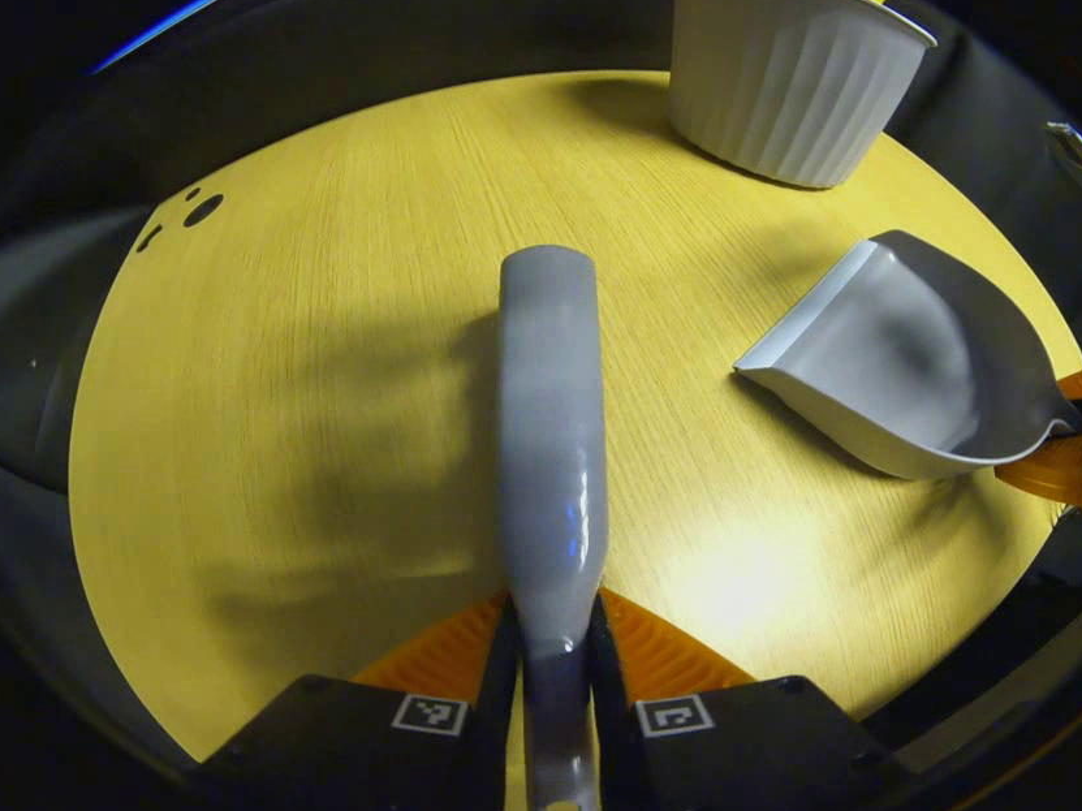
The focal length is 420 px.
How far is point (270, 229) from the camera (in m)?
0.206
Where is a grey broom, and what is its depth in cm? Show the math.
Pixel: (551, 426)
Endpoints: (502, 545), (606, 544)
Apparent size = sqrt((606 - 502)^2 + (545 - 544)^2) = 104 px
Physical size ≈ 2.7 cm
Distance = focal length * physical size / apparent size = 420 * 2.7 / 104 = 10.9 cm
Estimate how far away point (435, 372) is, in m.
0.170
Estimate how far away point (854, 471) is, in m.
0.153
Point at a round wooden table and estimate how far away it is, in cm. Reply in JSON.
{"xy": [309, 387], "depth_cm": 17.0}
